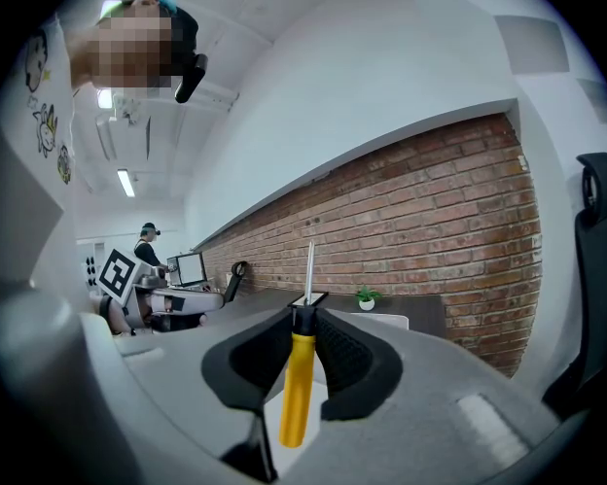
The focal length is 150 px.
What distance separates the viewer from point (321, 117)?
0.573m

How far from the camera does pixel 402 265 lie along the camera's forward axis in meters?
0.568

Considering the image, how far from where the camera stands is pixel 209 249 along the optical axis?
7.963 ft

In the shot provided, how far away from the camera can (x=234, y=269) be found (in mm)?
1359

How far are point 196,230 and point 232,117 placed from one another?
87.39 inches

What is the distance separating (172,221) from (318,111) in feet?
15.426

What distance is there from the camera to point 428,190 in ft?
1.513

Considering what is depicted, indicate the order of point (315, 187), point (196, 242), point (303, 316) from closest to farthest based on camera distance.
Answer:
point (303, 316) → point (315, 187) → point (196, 242)

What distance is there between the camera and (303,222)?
0.902 meters

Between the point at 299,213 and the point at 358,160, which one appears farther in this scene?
the point at 299,213

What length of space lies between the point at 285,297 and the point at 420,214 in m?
0.867

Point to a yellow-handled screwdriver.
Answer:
(295, 383)

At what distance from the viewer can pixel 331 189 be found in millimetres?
750

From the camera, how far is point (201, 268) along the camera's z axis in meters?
1.918

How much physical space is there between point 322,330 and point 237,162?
142.6 centimetres

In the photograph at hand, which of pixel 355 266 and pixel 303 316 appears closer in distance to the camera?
pixel 303 316

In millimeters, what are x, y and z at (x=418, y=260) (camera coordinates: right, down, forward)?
(483, 81, 520)

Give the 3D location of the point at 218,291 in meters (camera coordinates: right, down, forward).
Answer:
(-1.564, 0.902, 2.422)
